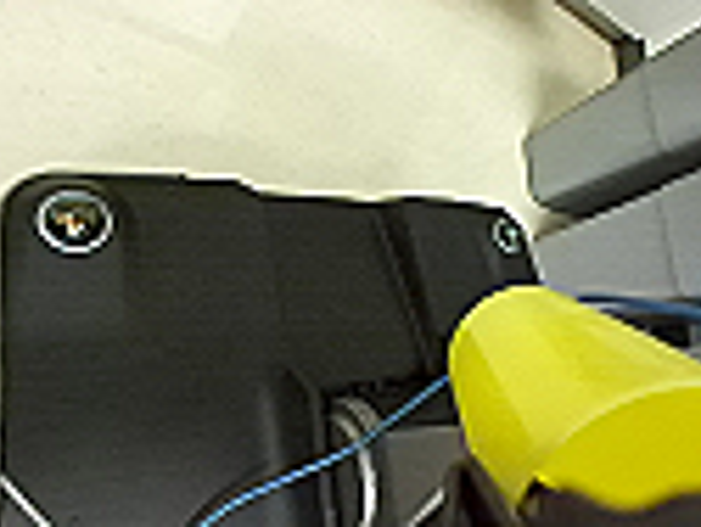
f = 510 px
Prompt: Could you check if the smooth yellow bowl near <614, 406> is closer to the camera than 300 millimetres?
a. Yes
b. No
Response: a.

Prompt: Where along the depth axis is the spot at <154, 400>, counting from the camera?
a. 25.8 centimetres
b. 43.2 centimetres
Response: b.

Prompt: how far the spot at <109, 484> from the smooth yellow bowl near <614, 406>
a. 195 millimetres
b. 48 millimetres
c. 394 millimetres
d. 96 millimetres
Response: c.

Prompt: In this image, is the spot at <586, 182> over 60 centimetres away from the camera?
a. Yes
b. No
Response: a.

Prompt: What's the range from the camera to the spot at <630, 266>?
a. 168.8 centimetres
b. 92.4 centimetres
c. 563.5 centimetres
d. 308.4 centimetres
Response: b.

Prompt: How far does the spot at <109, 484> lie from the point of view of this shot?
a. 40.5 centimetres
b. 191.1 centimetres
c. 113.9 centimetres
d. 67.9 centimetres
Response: a.

